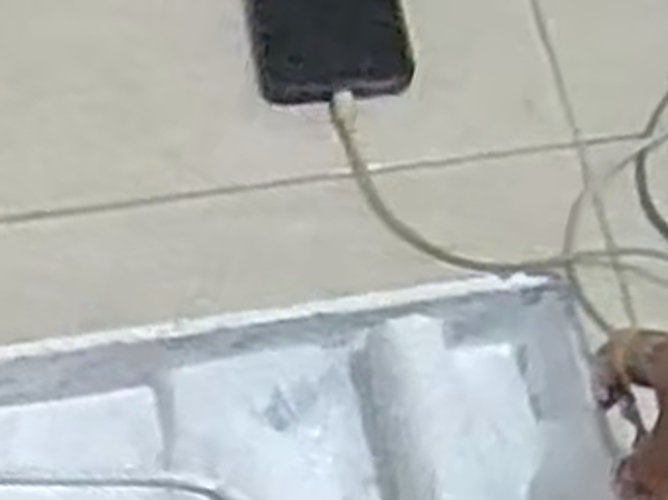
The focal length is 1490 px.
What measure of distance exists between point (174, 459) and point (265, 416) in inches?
1.72

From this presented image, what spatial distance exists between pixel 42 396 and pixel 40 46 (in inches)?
8.77

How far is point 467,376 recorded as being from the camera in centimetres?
66.2

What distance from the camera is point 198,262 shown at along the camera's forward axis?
2.375 feet

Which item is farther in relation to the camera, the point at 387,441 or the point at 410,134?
the point at 410,134

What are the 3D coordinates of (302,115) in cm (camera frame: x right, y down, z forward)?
(-1.6, -6.9, 76.3)

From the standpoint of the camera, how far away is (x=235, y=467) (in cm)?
63.8

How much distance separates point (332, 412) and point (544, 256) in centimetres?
15.2

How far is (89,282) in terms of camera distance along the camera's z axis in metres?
0.716

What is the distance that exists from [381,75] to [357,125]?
31 millimetres

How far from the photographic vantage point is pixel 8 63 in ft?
2.515

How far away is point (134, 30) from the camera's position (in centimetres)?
78.2

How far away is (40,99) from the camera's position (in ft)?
2.494

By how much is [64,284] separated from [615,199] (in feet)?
0.910

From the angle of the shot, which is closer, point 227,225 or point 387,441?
point 387,441

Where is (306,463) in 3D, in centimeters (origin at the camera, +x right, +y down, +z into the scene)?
(-1.2, 9.2, 63.8)

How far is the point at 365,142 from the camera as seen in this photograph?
761mm

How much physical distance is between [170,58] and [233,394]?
211mm

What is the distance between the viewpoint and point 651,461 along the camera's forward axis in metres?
0.565

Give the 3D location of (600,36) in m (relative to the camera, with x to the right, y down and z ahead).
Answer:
(0.139, -0.112, 0.797)
